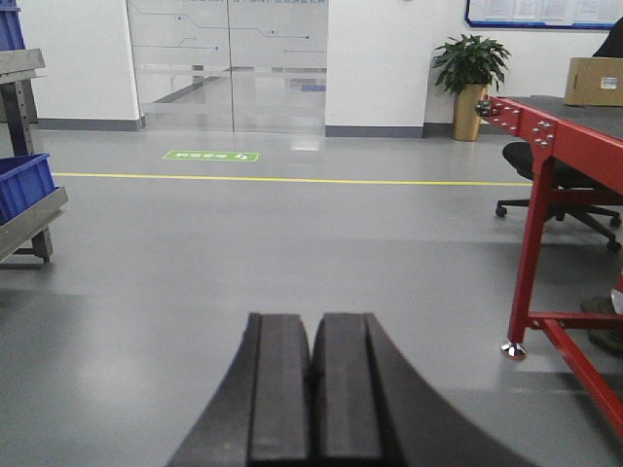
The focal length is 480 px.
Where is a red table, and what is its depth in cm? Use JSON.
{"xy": [545, 127], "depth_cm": 141.1}
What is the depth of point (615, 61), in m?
1.547
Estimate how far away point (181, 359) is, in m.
1.552
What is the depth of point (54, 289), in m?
1.941
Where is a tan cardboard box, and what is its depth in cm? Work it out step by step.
Position in the image: (594, 80)
Edge pixels: (593, 105), (594, 57)
Size in the image = sqrt((594 - 593)**2 + (105 - 57)**2) = 48 px
True size ~ 15.2 cm
Depth = focal length * true size / size in the image = 480 * 15.2 / 48 = 152.0 cm
